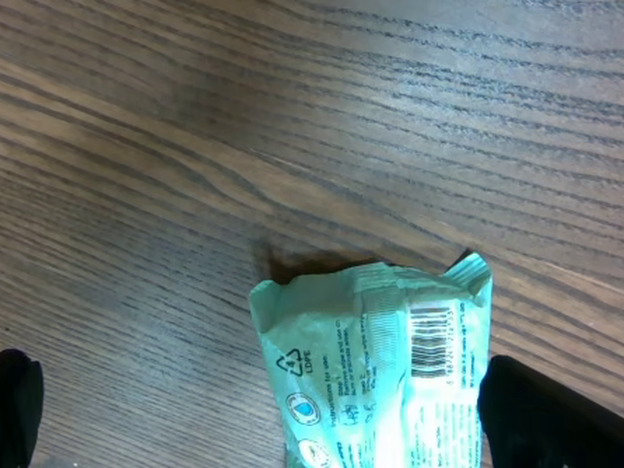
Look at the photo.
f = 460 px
How far left or right of the fingertips is the packet at x=372, y=329?
0.04 m to the right.
How far is the packet at x=372, y=329 in front of your fingers, counting only the gripper's forward direction?
About 0.05 m, forward only.
